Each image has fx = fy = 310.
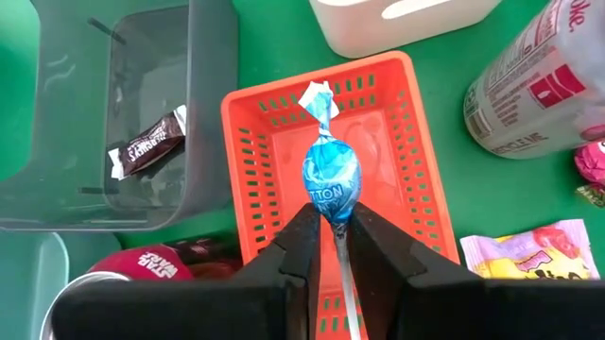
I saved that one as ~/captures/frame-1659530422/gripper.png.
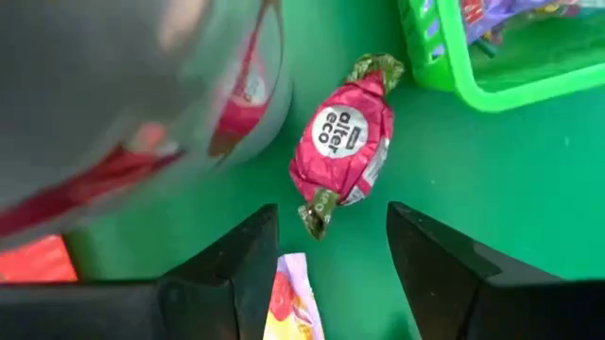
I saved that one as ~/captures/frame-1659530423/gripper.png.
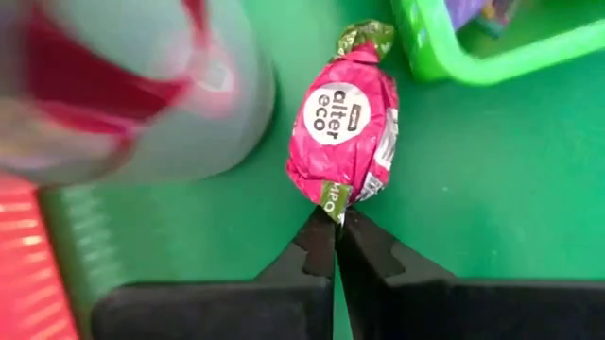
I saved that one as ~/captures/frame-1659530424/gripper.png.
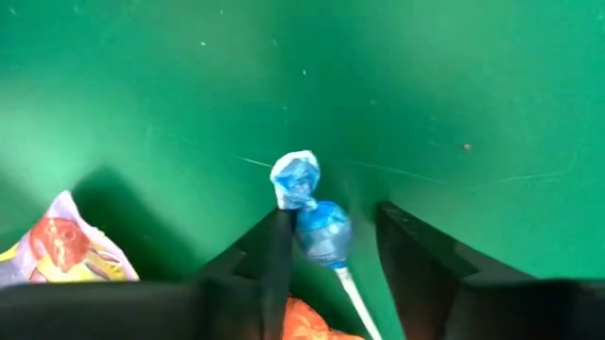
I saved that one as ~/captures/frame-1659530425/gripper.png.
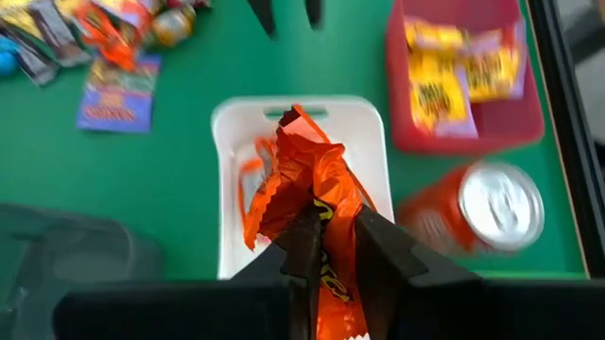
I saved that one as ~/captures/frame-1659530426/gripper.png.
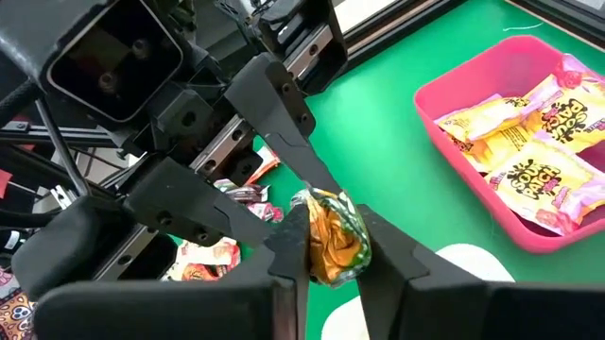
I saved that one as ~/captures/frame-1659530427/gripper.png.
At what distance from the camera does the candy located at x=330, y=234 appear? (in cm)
8.2 cm

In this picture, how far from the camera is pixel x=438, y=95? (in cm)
32.9 cm

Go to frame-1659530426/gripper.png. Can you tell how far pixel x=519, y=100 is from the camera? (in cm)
30.1 cm

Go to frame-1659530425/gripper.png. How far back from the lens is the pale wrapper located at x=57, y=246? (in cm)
9.8 cm

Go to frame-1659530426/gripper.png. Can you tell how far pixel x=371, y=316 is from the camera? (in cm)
8.1 cm

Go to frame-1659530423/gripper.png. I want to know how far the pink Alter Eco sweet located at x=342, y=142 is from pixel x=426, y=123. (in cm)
4.2 cm

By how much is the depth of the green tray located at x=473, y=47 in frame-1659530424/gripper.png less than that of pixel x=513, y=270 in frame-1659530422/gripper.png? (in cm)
6.7 cm

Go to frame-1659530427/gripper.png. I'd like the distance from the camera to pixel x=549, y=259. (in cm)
25.7 cm

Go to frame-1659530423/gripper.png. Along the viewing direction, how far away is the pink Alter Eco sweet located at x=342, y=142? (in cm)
11.4 cm

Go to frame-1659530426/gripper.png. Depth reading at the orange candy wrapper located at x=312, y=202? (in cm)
10.3 cm

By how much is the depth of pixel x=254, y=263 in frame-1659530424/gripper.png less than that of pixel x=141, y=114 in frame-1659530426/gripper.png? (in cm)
20.1 cm

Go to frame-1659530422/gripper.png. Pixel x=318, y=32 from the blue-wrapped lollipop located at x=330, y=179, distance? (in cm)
18.5 cm

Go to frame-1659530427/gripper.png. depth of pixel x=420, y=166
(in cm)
35.3 cm

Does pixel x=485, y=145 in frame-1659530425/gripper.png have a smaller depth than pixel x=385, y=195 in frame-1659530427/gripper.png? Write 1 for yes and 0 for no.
1

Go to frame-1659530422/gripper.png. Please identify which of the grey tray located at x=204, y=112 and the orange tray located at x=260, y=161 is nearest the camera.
the grey tray

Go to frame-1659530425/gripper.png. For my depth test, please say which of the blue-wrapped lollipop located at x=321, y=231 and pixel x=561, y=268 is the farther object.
pixel x=561, y=268

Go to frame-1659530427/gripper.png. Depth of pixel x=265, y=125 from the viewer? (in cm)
13.4 cm

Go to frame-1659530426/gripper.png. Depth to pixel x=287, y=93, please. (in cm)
34.4 cm

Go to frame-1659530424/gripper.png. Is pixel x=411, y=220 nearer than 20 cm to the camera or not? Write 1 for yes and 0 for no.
1

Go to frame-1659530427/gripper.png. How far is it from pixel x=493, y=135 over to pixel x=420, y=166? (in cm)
8.0 cm

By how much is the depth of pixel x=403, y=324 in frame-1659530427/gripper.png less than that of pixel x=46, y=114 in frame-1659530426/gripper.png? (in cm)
25.2 cm

